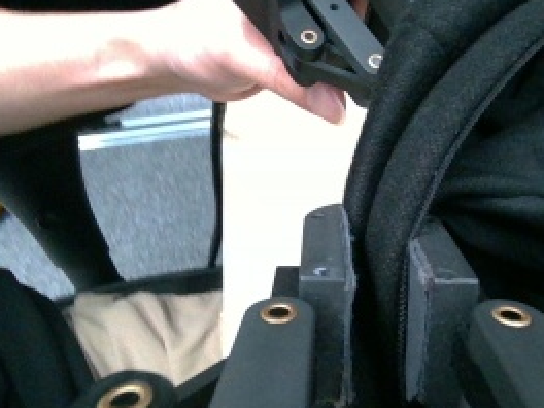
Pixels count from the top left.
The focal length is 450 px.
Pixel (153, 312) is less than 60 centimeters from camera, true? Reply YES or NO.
YES.
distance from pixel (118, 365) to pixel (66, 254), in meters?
About 0.173 meters.
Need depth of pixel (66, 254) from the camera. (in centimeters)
About 49.8 centimeters.
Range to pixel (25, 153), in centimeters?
About 38.4 centimeters.
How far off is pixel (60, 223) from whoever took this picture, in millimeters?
About 458 millimeters.
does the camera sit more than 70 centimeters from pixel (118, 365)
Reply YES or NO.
NO.
